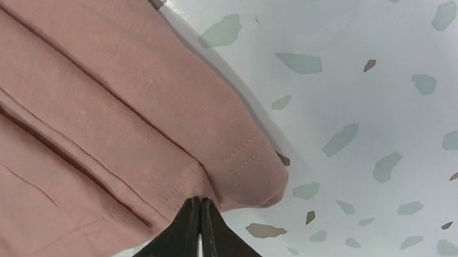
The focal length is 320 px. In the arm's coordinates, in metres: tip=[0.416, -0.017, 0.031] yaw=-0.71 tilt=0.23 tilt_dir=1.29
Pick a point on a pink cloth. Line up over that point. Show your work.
Pink cloth: pixel (81, 122)
Spot straight below the gripper: (203, 186)
Error right in the picture ≈ -0.058 m
Error up in the picture ≈ 0.031 m
Picture right, in the arm's axes = (cos(yaw), sin(yaw)) = (cos(-0.71), sin(-0.71)) = (0.758, -0.652)
Picture up, in the arm's axes = (-sin(yaw), cos(yaw)) = (0.652, 0.758)
Move = error right × picture right + error up × picture up = -0.058 × (0.758, -0.652) + 0.031 × (0.652, 0.758) = (-0.024, 0.061) m
New position = tip + move = (0.416, -0.017) + (-0.024, 0.061) = (0.392, 0.044) m
Length of the move = √((-0.024)² + 0.061²) = 0.066 m
Lined up before the move (within 0.02 m)? 0.066 ≥ 0.02, so no
